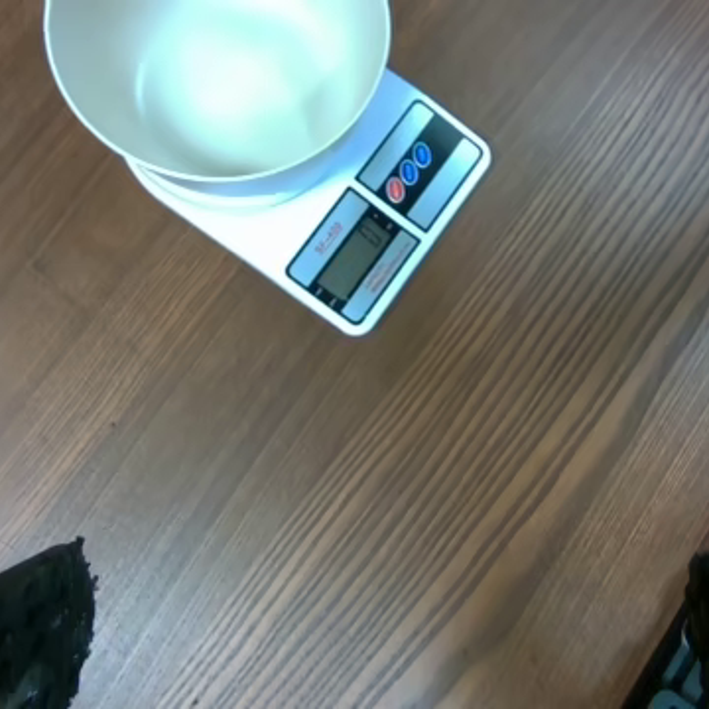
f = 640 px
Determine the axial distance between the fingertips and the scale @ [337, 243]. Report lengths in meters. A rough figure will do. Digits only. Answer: 0.31
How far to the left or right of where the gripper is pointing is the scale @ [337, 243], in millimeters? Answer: 40 left
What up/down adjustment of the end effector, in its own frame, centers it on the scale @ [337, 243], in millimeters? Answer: 36 down
